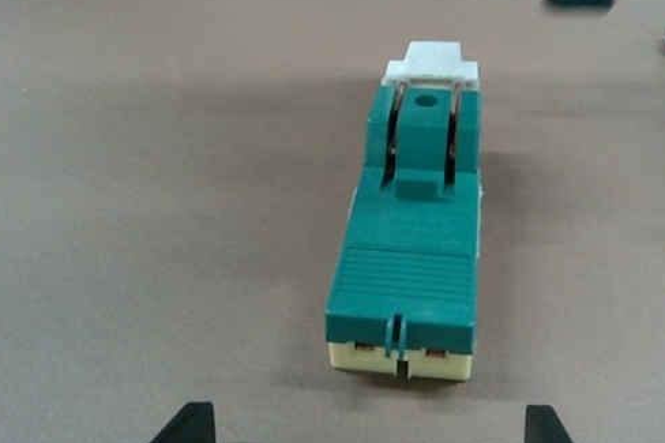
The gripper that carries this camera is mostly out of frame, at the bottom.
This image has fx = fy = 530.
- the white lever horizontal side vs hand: right
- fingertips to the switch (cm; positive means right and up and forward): +1.1, +5.9, +0.7
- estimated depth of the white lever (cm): 21.5
